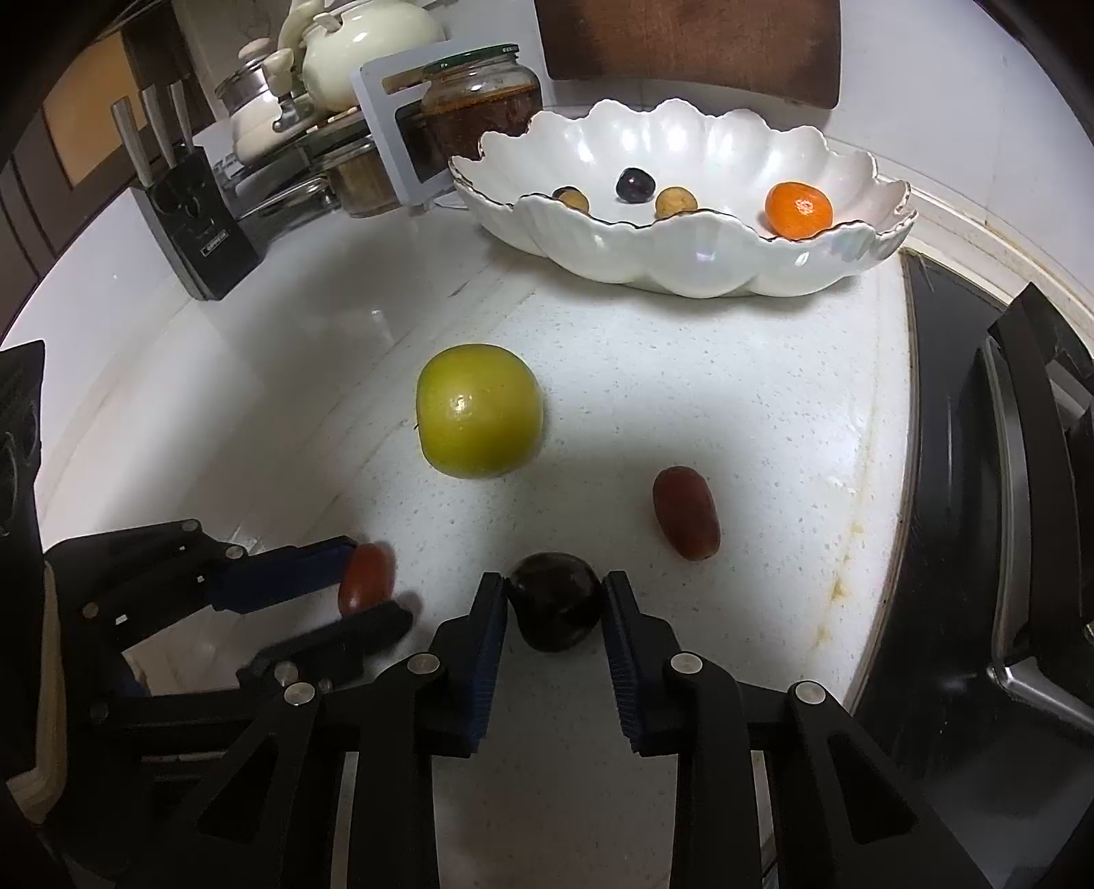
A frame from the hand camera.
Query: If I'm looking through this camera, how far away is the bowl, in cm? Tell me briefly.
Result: Looks like 12.9 cm.
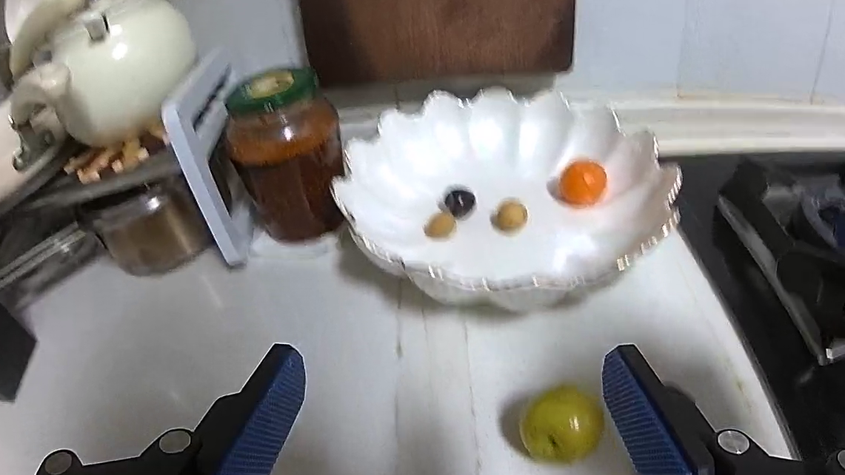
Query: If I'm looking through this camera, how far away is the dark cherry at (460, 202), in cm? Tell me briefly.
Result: Looks like 39.7 cm.
